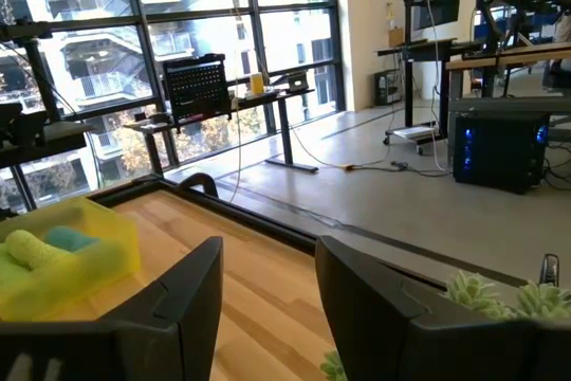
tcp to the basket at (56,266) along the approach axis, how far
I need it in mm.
Roughly 261 mm

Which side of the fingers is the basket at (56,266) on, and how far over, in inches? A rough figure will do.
Left 9 in

